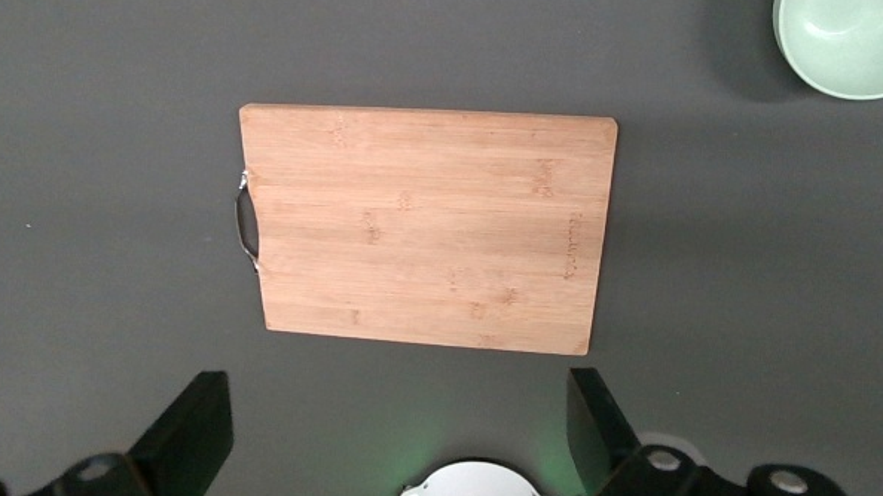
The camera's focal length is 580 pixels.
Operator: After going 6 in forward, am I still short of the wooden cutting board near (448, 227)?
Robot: yes
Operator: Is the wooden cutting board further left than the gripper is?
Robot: no
